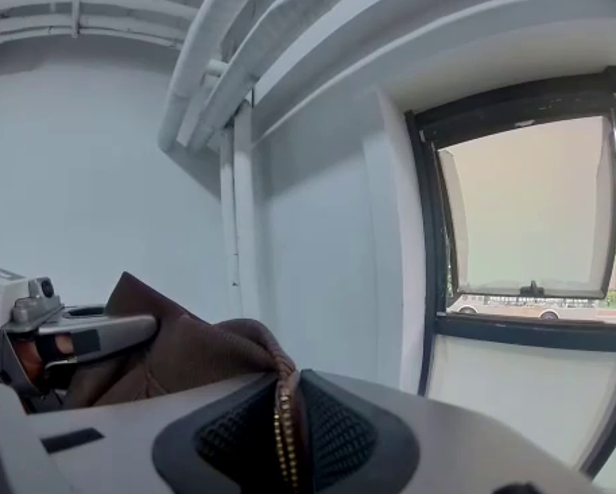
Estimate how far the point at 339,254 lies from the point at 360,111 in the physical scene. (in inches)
21.6 in
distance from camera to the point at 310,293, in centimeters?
91.7 cm
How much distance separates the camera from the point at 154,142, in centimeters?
104.8 cm
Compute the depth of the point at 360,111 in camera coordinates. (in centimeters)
70.3 cm
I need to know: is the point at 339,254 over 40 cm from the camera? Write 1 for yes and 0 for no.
1
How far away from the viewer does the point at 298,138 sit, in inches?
37.5 in
